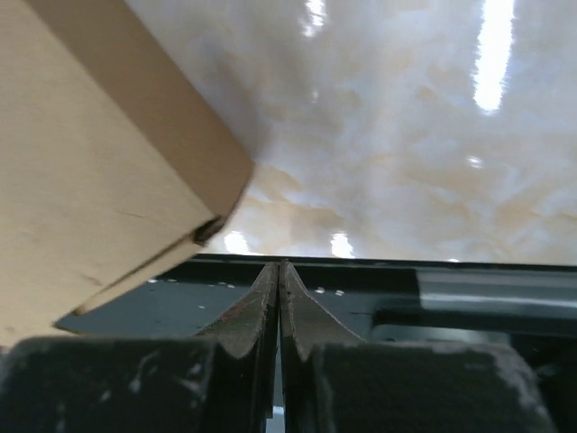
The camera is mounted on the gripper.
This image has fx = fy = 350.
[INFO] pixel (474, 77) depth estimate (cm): 11.3
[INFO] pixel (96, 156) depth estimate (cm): 10.0
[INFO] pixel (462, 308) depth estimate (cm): 16.7
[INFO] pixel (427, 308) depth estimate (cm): 17.3
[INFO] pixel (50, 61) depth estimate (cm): 8.6
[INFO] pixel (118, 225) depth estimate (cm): 11.2
